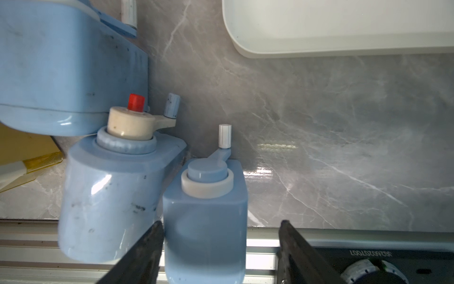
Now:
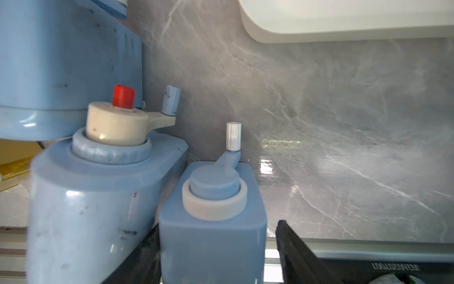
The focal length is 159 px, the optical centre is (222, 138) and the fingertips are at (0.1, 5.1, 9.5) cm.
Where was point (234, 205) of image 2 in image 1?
[222, 187]
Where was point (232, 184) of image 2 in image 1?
[220, 170]
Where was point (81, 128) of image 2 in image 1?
[103, 127]
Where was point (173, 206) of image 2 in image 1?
[174, 189]
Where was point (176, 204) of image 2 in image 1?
[177, 187]
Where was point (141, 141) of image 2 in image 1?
[149, 137]
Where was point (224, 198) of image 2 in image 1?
[214, 182]
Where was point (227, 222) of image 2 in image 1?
[217, 199]
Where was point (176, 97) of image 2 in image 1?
[177, 103]
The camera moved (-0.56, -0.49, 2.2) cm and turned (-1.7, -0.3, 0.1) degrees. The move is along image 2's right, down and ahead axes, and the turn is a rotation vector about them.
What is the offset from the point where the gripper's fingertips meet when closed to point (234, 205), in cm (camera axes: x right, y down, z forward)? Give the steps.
Same point in image 1: (222, 187)
Lens distortion: small
Corrected for the turn = (222, 187) rotated by (1.7, 0.3, -0.1) degrees = (223, 182)
Disparity in y = 182 - 205 = -23 px
Pixels from centre = 182 - 138 = 44 px
Depth = (focal length * move down - pixels from centre * move ahead) / disparity = (159 * (-0.49) - 44 * 2.2) / (-23) = (-77.91 - 96.8) / (-23) = -174.71 / (-23) = 7.6 cm
Right of the camera ≈ 0.6 cm
Down from the camera ≈ 3.0 cm
From the fingertips = (right, down, depth) - fingertips = (0.6, 3.0, 7.6) - (0.1, 5.1, 9.5) = (0.5, -2.1, -1.9) cm
Would the fingertips close on that exact spot? no
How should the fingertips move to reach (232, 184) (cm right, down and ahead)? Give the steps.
Same point in image 1: (220, 170)
Lens distortion: small
Corrected for the turn = (220, 170) rotated by (1.7, 0.3, -0.1) degrees = (221, 165)
Disparity in y = 165 - 184 = -19 px
Pixels from centre = 165 - 138 = 27 px
Depth = (focal length * move down - pixels from centre * move ahead) / disparity = (159 * (-0.49) - 27 * 2.2) / (-19) = (-77.91 - 59.4) / (-19) = -137.31 / (-19) = 7.2 cm
Right of the camera ≈ 0.4 cm
Down from the camera ≈ 1.9 cm
From the fingertips = (right, down, depth) - fingertips = (0.4, 1.9, 7.2) - (0.1, 5.1, 9.5) = (0.3, -3.2, -2.3) cm
Would the fingertips close on that exact spot? no
